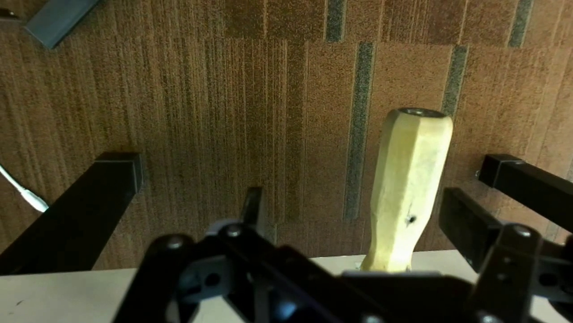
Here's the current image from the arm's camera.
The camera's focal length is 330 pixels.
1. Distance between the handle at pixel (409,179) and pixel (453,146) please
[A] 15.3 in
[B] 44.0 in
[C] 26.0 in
B
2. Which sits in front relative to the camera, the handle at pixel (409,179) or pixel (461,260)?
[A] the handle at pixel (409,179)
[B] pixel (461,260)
A
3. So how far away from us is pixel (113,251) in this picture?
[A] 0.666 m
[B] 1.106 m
B
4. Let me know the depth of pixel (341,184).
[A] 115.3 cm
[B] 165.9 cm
A
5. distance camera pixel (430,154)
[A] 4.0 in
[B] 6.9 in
B
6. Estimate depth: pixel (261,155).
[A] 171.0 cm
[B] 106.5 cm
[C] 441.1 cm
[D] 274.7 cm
B
